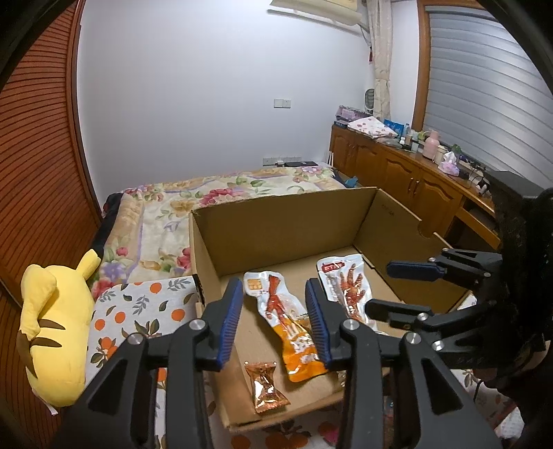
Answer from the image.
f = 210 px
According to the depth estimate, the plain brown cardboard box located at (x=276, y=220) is two hundred ninety-seven millimetres from the camera.
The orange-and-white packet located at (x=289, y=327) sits two hundred thirty-seven millimetres from the camera.
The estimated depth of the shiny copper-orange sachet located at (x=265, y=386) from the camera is one hundred seventy-six millimetres.
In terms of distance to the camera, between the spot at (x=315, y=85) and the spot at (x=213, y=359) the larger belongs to the spot at (x=315, y=85).
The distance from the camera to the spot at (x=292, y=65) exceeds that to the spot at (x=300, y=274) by one thousand one hundred eighty-five millimetres.
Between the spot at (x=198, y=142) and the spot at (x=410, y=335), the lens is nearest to the spot at (x=410, y=335).
